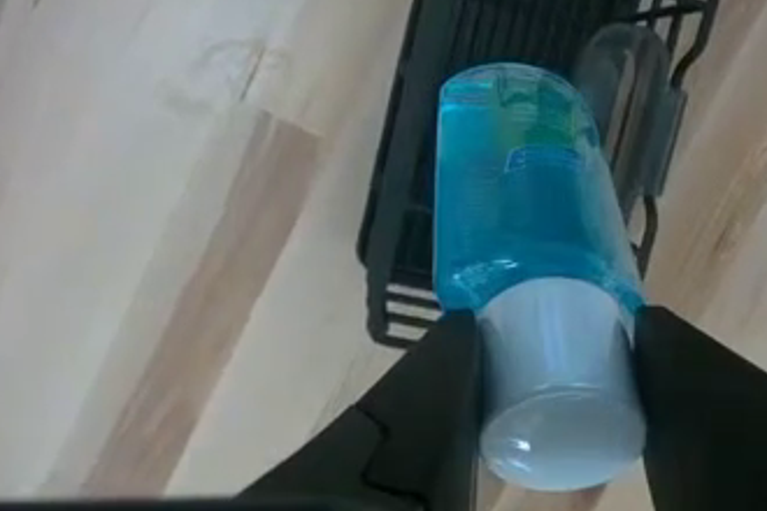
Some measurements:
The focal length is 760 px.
To fit around the small blue bottle, the fingers should spread 1.2 inches.
The camera sees the small blue bottle at a depth of 4.3 inches.
